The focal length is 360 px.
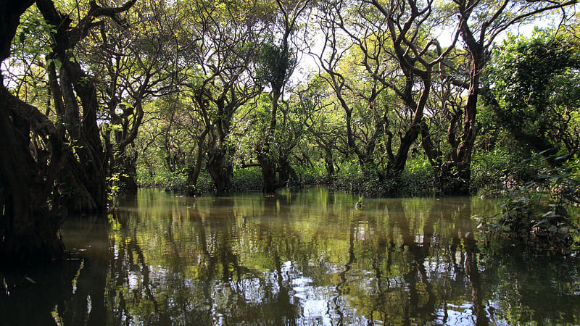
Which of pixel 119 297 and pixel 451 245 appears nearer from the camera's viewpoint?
pixel 119 297

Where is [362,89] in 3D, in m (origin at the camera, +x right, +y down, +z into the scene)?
(4.05, -4.09, 19.89)

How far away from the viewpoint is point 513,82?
10953mm

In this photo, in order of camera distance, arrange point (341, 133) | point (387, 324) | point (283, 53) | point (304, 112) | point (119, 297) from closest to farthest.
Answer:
point (387, 324), point (119, 297), point (283, 53), point (304, 112), point (341, 133)

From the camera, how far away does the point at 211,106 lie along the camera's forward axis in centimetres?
2055

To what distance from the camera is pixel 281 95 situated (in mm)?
19062

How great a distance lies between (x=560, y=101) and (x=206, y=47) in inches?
538

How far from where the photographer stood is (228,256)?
5031 millimetres

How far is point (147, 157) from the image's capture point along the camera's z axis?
34375 millimetres

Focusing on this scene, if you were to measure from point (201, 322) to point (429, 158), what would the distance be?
1506 cm

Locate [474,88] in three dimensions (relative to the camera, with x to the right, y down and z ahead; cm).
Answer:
(649, -264, 1258)

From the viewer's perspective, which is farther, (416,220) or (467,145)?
(467,145)

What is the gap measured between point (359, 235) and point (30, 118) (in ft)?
17.6

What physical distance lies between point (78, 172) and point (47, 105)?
3.95 metres

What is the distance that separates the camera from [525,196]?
5.64 m

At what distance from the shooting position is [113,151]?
12234 millimetres

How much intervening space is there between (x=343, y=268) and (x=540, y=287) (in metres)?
2.00

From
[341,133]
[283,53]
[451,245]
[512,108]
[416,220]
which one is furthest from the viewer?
[341,133]

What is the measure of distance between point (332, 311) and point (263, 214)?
6778 millimetres

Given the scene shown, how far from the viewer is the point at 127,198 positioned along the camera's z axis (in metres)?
18.3

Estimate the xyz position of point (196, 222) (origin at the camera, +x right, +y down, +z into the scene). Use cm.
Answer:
(-220, 140, 837)

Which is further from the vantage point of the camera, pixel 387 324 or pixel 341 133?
pixel 341 133

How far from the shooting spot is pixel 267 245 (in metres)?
5.69
